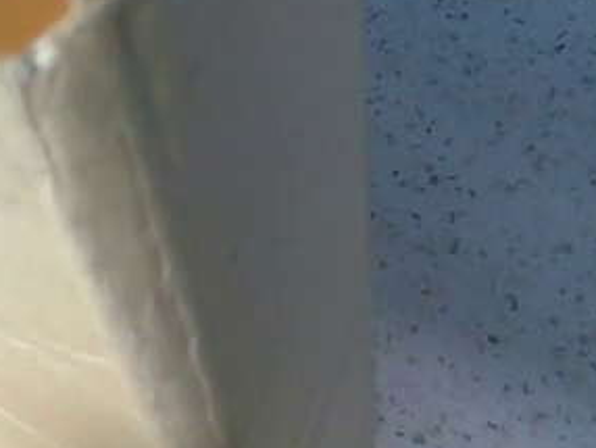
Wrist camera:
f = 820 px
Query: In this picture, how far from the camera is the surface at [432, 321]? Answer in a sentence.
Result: Relative to the camera, the surface at [432, 321] sits at a depth of 8.6 inches.
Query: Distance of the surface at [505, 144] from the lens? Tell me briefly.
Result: The scene depth at the surface at [505, 144] is 9.0 inches.
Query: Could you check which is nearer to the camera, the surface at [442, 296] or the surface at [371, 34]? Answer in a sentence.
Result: For the surface at [442, 296] versus the surface at [371, 34], closer to the camera is the surface at [442, 296].
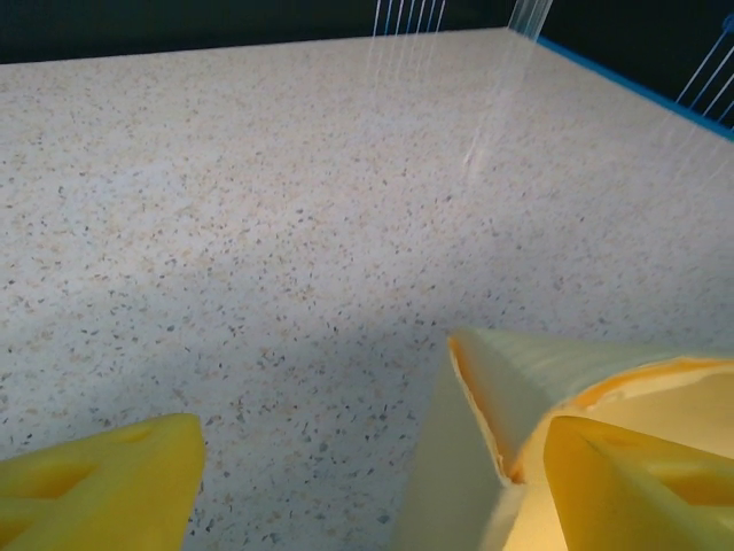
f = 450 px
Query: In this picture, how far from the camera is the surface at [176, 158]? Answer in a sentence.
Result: Relative to the camera, the surface at [176, 158] sits at a depth of 11.8 inches.
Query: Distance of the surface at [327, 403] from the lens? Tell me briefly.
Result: The scene depth at the surface at [327, 403] is 7.6 inches.
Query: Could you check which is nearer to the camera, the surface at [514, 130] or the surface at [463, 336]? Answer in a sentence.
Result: For the surface at [514, 130] versus the surface at [463, 336], closer to the camera is the surface at [463, 336].
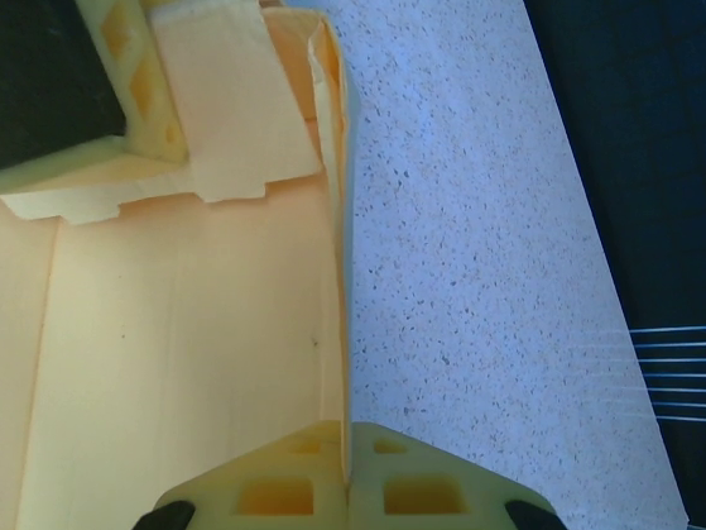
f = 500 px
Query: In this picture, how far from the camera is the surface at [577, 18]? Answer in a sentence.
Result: Relative to the camera, the surface at [577, 18] sits at a depth of 17.4 inches.
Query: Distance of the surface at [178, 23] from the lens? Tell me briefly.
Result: The scene depth at the surface at [178, 23] is 3.5 inches.
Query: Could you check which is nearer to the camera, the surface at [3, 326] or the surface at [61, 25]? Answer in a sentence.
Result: For the surface at [3, 326] versus the surface at [61, 25], closer to the camera is the surface at [61, 25].
